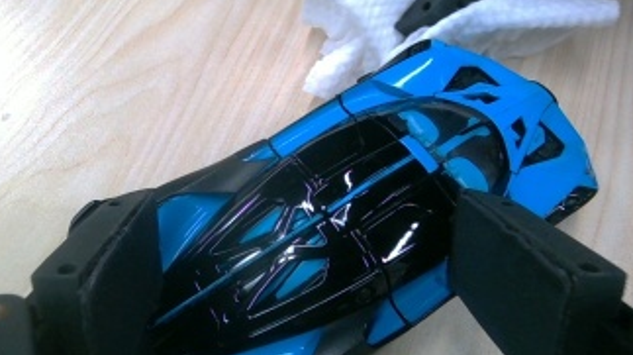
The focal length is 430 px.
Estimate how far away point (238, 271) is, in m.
0.086
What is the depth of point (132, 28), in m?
0.171
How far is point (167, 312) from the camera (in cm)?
8.4
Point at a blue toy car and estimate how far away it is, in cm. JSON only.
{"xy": [302, 226], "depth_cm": 8.8}
